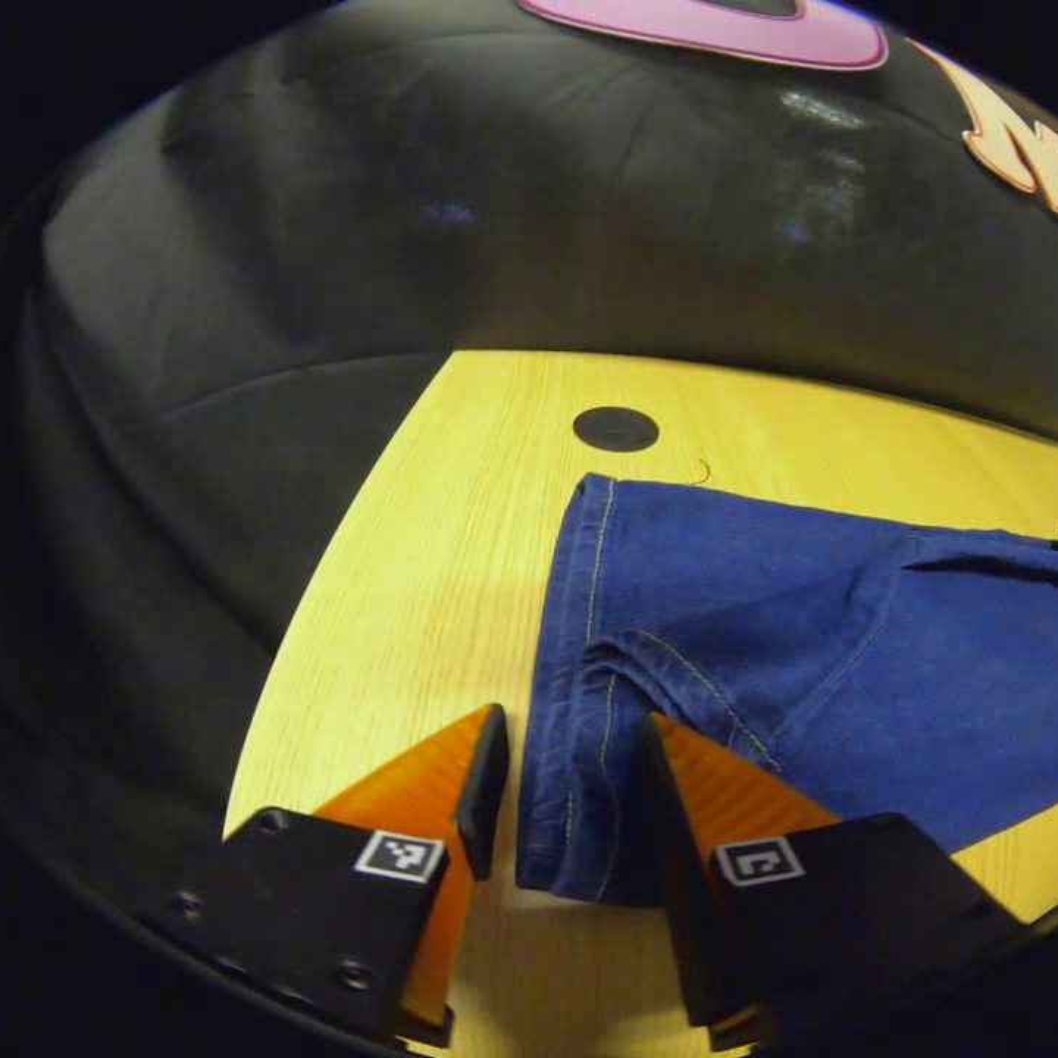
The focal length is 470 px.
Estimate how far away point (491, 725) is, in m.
0.124
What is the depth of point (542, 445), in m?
0.269
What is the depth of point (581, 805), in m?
0.114
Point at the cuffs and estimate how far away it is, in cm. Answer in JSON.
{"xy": [572, 691], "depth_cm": 14.4}
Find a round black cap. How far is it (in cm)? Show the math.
Location: (616, 429)
Opposite edges: (573, 429), (659, 429)
Span in the image = 659 − 573 = 86 px
True span ≈ 5.4 cm
Distance from the camera = focal length × true span / span in the image = 470 × 5.4 / 86 = 29.5 cm
